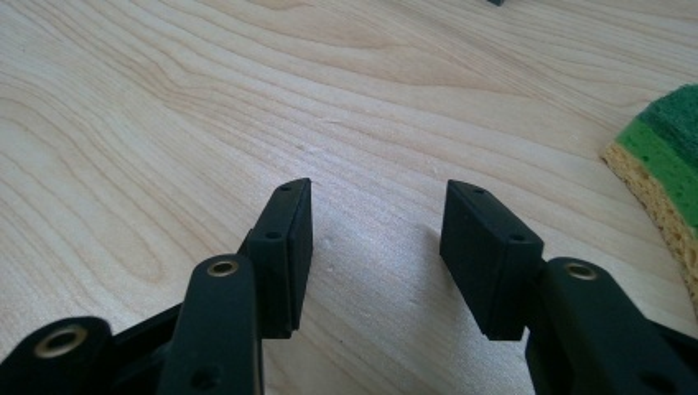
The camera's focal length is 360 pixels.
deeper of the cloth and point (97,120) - no cloth in view
green-topped yellow sponge position in the image - (664,162)
